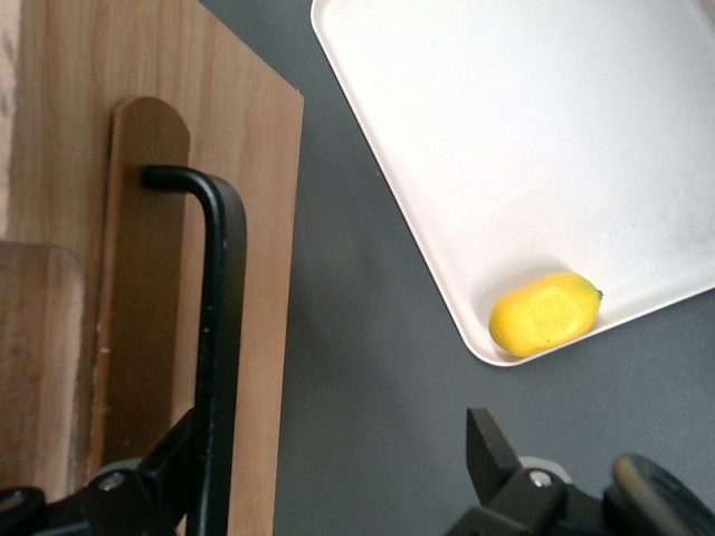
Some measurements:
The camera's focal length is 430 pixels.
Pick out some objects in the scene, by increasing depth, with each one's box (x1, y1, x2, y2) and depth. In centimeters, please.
wooden cabinet: [0, 0, 303, 535], 11.6 cm
yellow lemon: [489, 272, 602, 357], 30.7 cm
white tray: [312, 0, 715, 365], 35.3 cm

